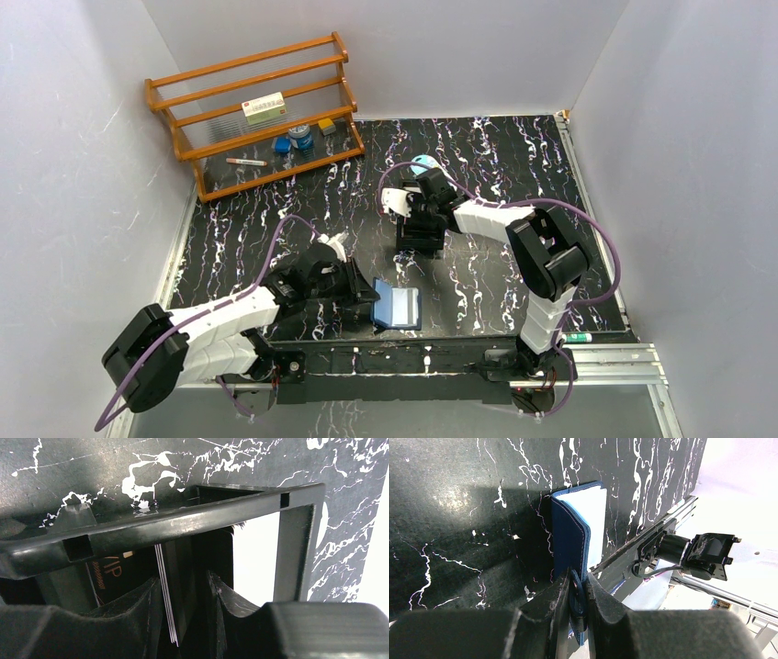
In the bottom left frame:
Right now, the credit cards at pixel (x=166, y=595) is 0.8 in from the gripper tips.
